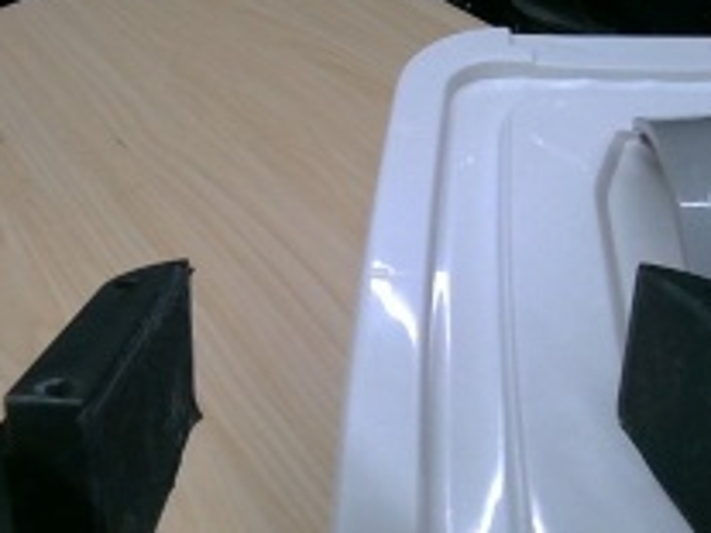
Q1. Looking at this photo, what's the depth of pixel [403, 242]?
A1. 0.196 m, roughly.

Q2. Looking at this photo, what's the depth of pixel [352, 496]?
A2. 0.149 m, roughly.

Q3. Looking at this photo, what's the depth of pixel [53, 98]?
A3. 0.487 m, roughly.

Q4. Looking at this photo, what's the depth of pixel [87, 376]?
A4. 0.070 m, roughly.

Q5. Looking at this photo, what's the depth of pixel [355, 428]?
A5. 0.160 m, roughly.

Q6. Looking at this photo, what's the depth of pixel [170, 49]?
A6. 0.520 m, roughly.

